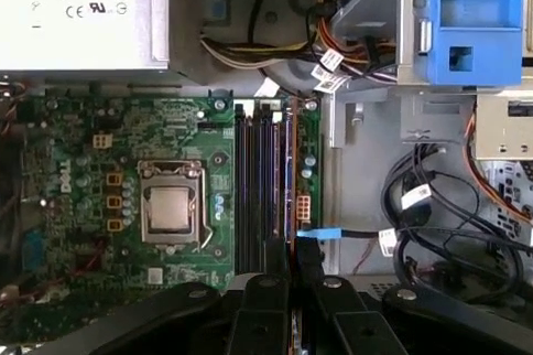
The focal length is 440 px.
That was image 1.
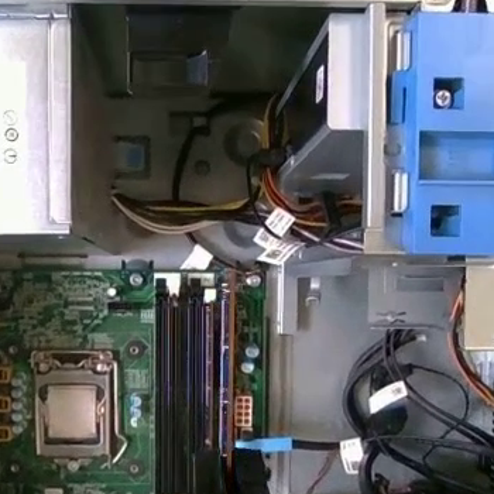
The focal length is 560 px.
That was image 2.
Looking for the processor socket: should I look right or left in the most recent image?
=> left
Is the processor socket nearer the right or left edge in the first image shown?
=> left
